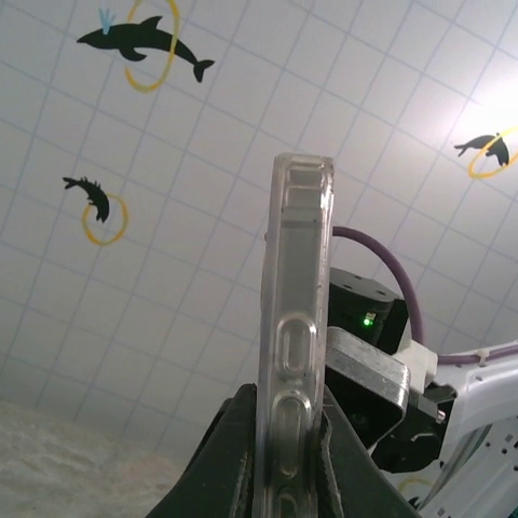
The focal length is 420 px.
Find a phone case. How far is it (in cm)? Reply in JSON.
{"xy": [294, 356], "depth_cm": 7.6}
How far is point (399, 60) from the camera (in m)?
0.65
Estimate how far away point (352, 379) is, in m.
0.16
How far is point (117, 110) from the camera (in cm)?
62.0
